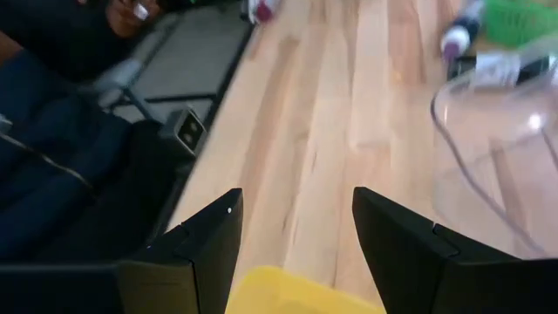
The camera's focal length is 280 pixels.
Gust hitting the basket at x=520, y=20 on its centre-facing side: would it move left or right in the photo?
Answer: right
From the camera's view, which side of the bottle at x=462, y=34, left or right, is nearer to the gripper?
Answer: left
